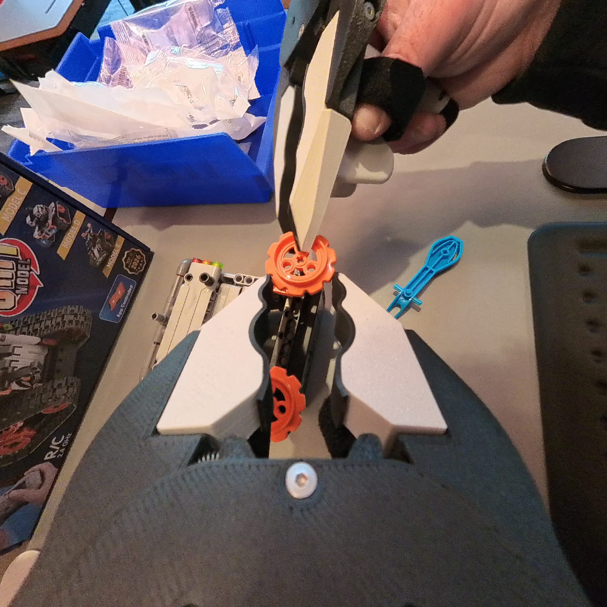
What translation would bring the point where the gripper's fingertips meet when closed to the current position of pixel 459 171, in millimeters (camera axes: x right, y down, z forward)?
(161, -121, 111)

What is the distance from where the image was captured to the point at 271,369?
0.146 metres

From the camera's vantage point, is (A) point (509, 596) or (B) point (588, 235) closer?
(A) point (509, 596)

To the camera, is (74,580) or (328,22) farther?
(328,22)

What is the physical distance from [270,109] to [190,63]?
87mm

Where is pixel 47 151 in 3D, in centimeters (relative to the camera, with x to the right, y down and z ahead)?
(-26.7, -15.9, 26.5)

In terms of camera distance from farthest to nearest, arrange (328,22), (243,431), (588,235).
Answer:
1. (588,235)
2. (328,22)
3. (243,431)

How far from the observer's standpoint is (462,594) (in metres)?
0.037

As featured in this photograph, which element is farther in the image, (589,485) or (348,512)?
(589,485)

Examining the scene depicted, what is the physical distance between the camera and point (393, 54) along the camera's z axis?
12.0 cm

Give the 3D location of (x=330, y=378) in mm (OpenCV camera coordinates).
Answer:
(25, 68, 230)

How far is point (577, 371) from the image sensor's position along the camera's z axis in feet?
0.580

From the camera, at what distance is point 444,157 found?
0.892 ft

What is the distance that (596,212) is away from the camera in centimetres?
22.1

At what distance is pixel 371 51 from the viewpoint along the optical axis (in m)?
0.132

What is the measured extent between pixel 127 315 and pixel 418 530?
0.350 metres

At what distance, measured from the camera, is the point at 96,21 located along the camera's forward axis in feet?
4.895

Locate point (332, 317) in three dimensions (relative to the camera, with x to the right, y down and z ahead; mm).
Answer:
(28, 14, 248)

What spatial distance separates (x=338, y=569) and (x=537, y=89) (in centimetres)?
24.3

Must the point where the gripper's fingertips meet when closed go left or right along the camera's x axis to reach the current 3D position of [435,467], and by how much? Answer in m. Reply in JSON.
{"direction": "right", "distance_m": 0.028}

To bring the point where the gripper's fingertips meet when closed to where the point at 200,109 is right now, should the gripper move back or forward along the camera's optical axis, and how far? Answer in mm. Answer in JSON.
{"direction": "forward", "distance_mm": 92}

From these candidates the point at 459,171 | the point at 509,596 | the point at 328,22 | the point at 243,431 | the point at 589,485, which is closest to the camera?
the point at 509,596

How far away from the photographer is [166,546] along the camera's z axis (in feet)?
0.136

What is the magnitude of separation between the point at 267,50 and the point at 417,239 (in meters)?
0.301

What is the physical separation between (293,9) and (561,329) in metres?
0.277

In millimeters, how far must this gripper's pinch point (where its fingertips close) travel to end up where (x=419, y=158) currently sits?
230

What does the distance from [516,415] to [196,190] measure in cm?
37.3
